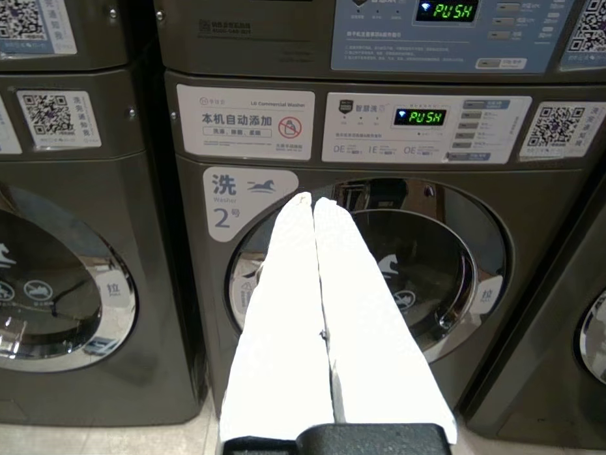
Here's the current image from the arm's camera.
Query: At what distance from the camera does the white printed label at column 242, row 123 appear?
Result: 61.0cm.
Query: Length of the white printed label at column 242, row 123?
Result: 18.8cm.
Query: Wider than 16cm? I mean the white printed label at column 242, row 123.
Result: No.
